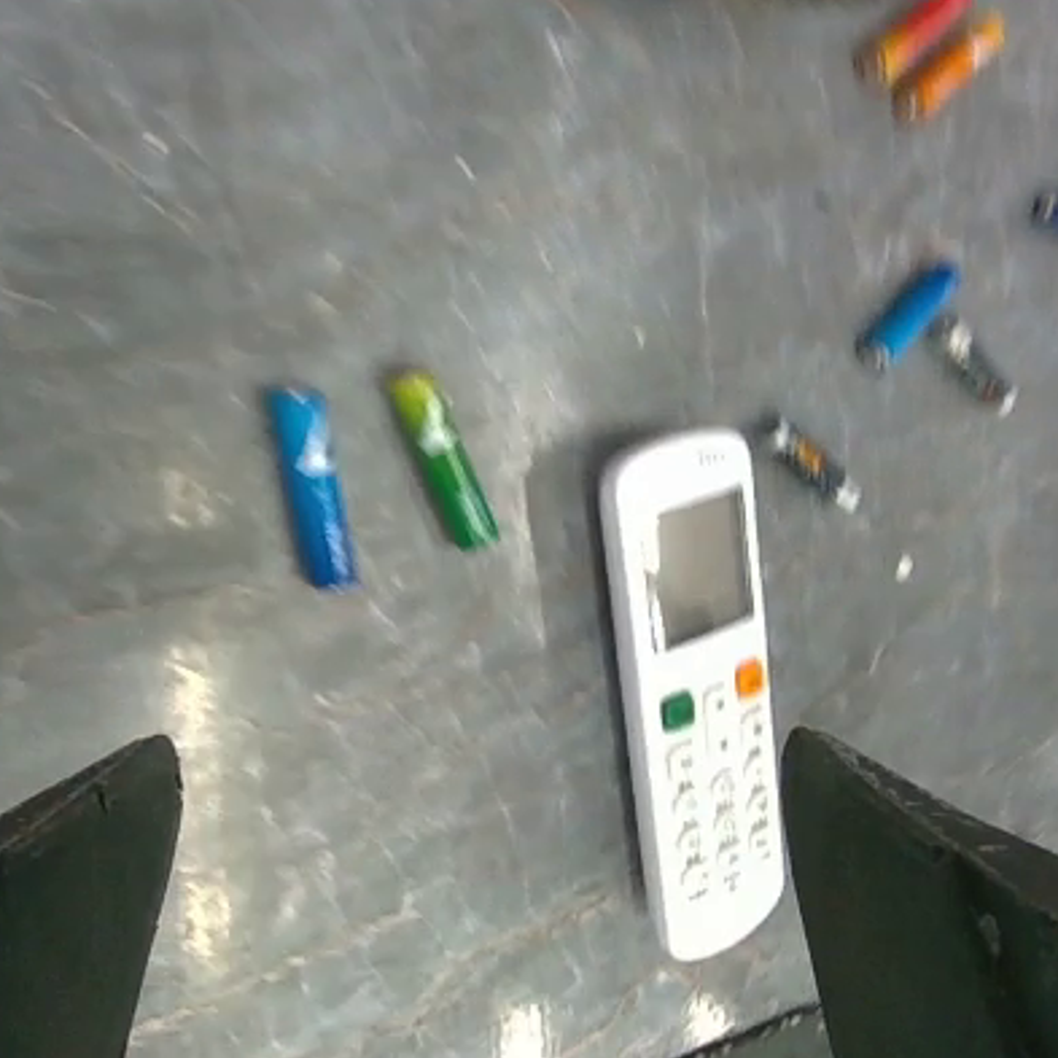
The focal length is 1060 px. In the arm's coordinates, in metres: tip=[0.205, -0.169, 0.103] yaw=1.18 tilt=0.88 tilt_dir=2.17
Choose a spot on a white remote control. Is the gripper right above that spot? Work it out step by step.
White remote control: pixel (677, 499)
Where the gripper would land: (237, 658)
Offset right in the picture ≈ 0.105 m
Offset up in the picture ≈ 0.031 m
Picture right, in the arm's axes = (cos(yaw), sin(yaw)) = (cos(1.18), sin(1.18)) = (0.381, 0.925)
Picture up, in the arm's axes = (-sin(yaw), cos(yaw)) = (-0.925, 0.381)
Move = offset right · picture right + offset up · picture up = 0.105 · (0.381, 0.925) + 0.031 · (-0.925, 0.381) = (0.011, 0.109) m
Target = tip + move = (0.205, -0.169) + (0.011, 0.109) = (0.216, -0.060) m
Length of the move = √(0.011² + 0.109²) = 0.110 m
Lined up (within 0.02 m)? 0.110 ≥ 0.02, so no
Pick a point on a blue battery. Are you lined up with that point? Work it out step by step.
Blue battery: pixel (300, 410)
Where the gripper would land: (237, 658)
Offset right in the picture ≈ 0.012 m
Offset up in the picture ≈ 0.052 m
Picture right, in the arm's axes = (cos(yaw), sin(yaw)) = (cos(1.18), sin(1.18)) = (0.381, 0.925)
Picture up, in the arm's axes = (-sin(yaw), cos(yaw)) = (-0.925, 0.381)
Move = offset right · picture right + offset up · picture up = 0.012 · (0.381, 0.925) + 0.052 · (-0.925, 0.381) = (-0.044, 0.031) m
Target = tip + move = (0.205, -0.169) + (-0.044, 0.031) = (0.161, -0.138) m
Length of the move = √((-0.044)² + 0.031²) = 0.054 m
Lined up (within 0.02 m)? 0.054 ≥ 0.02, so no
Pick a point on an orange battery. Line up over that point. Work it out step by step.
Orange battery: pixel (975, 47)
Where the gripper would land: (237, 658)
Offset right in the picture ≈ 0.225 m
Offset up in the picture ≈ 0.161 m
Picture right, in the arm's axes = (cos(yaw), sin(yaw)) = (cos(1.18), sin(1.18)) = (0.381, 0.925)
Picture up, in the arm's axes = (-sin(yaw), cos(yaw)) = (-0.925, 0.381)
Move = offset right · picture right + offset up · picture up = 0.225 · (0.381, 0.925) + 0.161 · (-0.925, 0.381) = (-0.063, 0.269) m
Target = tip + move = (0.205, -0.169) + (-0.063, 0.269) = (0.142, 0.100) m
Length of the move = √((-0.063)² + 0.269²) = 0.276 m
Lined up to begin with (within 0.02 m)? 0.276 ≥ 0.02, so no
